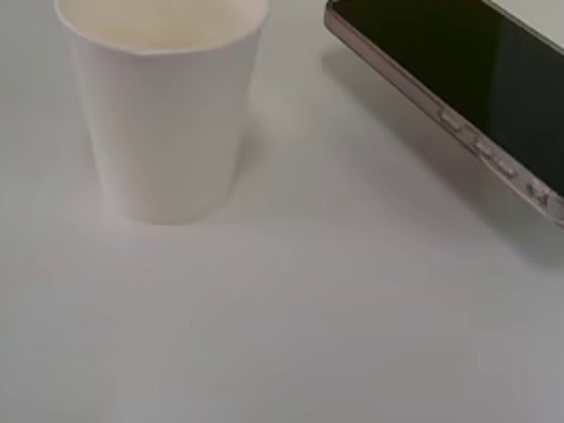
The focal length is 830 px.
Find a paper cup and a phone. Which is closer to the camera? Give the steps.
Paper cup: pixel (163, 70), depth ~ 25.7 cm
Phone: pixel (560, 135), depth ~ 31.1 cm
Compare the depths: 25.7 < 31.1
Closer: paper cup
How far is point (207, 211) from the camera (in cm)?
31.7
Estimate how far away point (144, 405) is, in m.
0.25
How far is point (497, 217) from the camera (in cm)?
32.8
